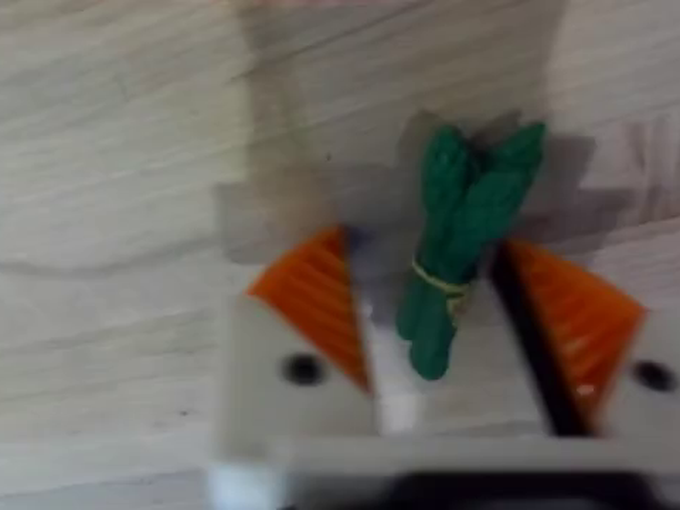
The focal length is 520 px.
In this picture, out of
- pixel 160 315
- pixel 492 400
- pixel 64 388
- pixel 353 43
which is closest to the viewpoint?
pixel 353 43

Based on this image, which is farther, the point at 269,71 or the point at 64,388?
the point at 64,388

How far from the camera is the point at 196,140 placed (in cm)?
16.4

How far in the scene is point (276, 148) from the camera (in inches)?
6.52

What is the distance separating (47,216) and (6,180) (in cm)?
1.7

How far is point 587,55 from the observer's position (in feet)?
0.52

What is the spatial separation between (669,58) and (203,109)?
140mm

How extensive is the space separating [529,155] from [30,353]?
217mm

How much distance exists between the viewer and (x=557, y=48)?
0.16 metres

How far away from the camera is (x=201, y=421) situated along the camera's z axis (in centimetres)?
25.1

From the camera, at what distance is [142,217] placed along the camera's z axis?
0.18 meters

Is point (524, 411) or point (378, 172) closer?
point (378, 172)

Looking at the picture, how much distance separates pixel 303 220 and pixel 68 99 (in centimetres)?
8.5

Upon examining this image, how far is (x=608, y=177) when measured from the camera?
18.6 centimetres

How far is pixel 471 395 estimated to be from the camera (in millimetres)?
254

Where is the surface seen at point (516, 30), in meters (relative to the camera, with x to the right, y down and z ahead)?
(0.050, -0.064, 0.152)

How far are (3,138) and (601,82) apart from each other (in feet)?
0.62

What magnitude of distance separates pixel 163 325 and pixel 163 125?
0.09m

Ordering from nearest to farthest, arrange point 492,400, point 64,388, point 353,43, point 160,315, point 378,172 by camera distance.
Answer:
point 353,43 < point 378,172 < point 160,315 < point 64,388 < point 492,400

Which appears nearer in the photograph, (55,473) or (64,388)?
(64,388)

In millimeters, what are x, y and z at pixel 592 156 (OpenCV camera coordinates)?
(84, -33, 180)

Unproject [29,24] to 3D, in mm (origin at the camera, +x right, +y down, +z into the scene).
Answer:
(-88, -65, 139)

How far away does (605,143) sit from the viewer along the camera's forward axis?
7.00 inches
